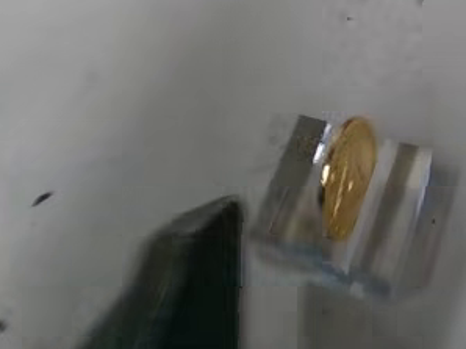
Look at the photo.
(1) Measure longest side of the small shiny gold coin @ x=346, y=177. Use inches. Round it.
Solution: 1 inch.
